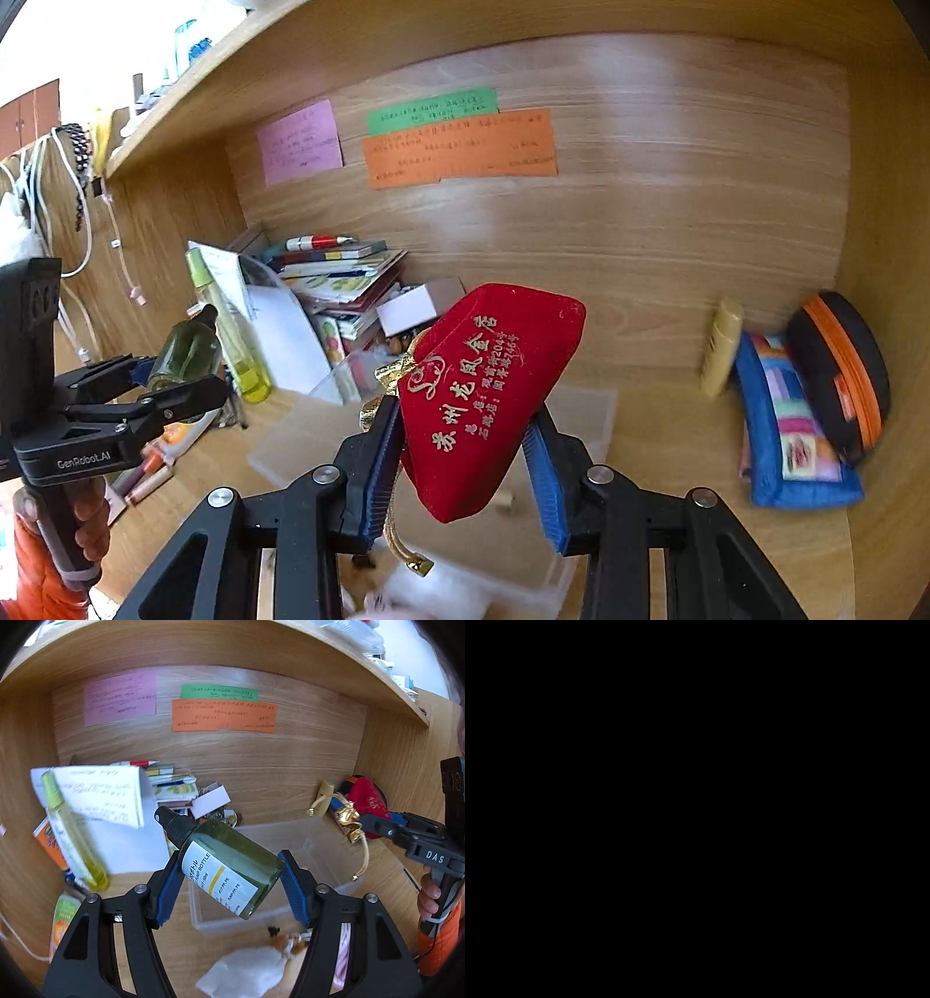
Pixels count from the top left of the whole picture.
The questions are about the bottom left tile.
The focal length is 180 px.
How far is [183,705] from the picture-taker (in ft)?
0.89

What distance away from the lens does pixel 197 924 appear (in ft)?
0.52

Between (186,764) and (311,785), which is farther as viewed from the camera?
(311,785)

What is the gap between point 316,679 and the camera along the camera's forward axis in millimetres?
258

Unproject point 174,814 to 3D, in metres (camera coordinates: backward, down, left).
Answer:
(-0.117, 0.005, 0.040)

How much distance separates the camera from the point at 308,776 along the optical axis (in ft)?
1.45

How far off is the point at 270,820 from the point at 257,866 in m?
0.38

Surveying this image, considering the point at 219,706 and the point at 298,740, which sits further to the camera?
the point at 298,740

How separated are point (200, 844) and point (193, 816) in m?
0.23

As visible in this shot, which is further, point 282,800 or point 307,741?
point 282,800

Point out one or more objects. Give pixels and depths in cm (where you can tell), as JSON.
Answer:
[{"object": "tall yellow spray bottle", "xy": [72, 835]}, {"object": "green pump bottle", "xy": [227, 861], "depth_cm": 8.6}, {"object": "clear plastic bin", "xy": [316, 841]}, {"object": "white cloth", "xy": [244, 975]}, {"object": "papers", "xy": [102, 791], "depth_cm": 15.6}]

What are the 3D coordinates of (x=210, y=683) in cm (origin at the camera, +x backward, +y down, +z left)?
(-26.2, -22.2, 3.8)

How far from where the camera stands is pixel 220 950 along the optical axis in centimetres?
18.6

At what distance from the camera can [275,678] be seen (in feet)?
0.92

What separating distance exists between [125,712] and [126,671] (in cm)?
8.0

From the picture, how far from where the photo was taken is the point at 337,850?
27.5 centimetres

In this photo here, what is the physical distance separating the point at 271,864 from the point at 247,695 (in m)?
0.32

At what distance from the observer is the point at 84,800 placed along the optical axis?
16.1 centimetres
